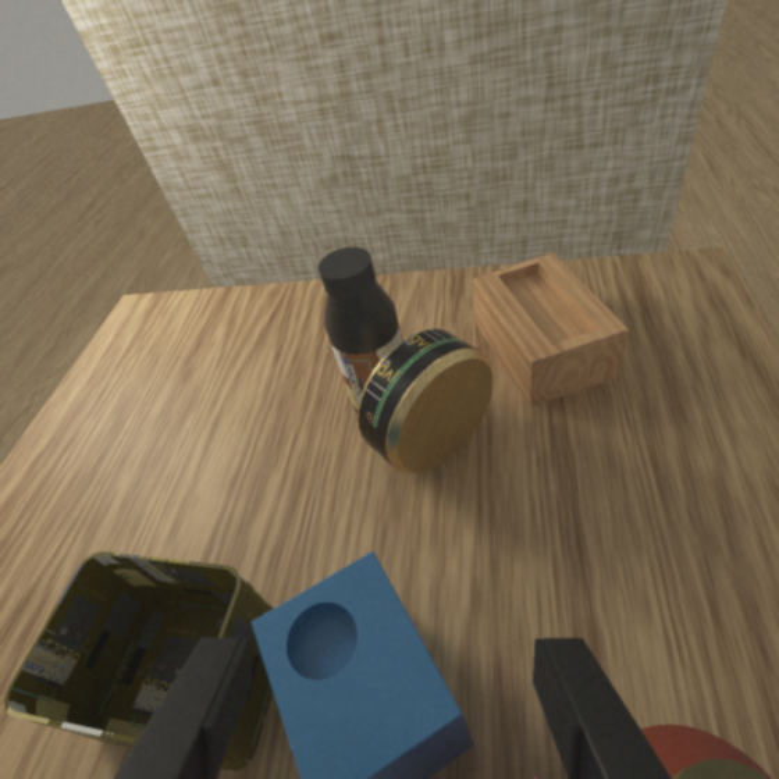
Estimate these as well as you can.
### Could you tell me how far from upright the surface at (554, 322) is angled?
90°.

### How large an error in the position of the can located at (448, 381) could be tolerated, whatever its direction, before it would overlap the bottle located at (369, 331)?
0.013 meters.

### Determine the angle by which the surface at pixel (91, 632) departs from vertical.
0°.

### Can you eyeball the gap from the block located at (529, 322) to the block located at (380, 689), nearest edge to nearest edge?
0.155 meters.

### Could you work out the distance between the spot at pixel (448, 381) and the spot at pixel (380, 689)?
0.151 meters.

